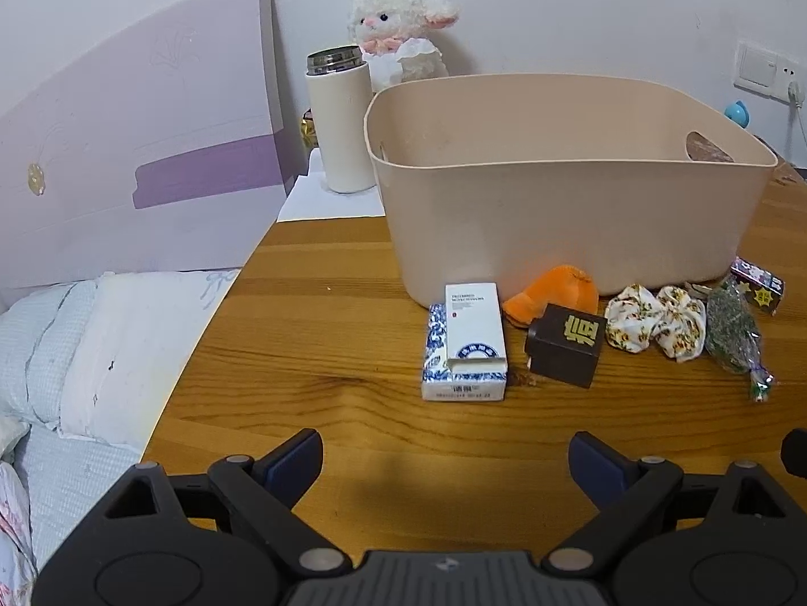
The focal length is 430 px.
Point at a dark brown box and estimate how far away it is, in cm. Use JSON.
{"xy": [566, 344], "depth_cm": 23.3}
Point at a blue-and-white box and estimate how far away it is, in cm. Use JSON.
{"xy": [441, 367], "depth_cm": 23.8}
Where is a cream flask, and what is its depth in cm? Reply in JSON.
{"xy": [340, 122], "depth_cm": 37.1}
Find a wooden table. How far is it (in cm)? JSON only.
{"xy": [344, 361], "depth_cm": 27.5}
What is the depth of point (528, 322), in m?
0.264
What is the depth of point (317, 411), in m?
0.250
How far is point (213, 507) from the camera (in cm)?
8.4
